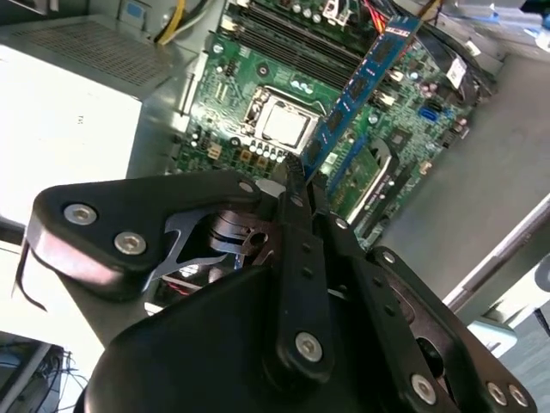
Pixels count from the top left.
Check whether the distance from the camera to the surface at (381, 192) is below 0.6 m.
Yes
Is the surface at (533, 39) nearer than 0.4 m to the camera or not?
Yes
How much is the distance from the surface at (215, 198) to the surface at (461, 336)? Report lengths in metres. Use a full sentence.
The segment joining the surface at (215, 198) and the surface at (461, 336) has a length of 0.079 m.
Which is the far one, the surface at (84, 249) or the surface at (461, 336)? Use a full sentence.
Of the pair the surface at (84, 249) and the surface at (461, 336), the one farther out is the surface at (461, 336).
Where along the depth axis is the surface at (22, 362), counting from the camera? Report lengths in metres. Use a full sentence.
Along the camera's viewing axis, the surface at (22, 362) is 1.206 m out.
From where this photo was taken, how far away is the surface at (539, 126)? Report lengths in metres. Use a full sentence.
Measured from the camera, the surface at (539, 126) is 0.246 m away.
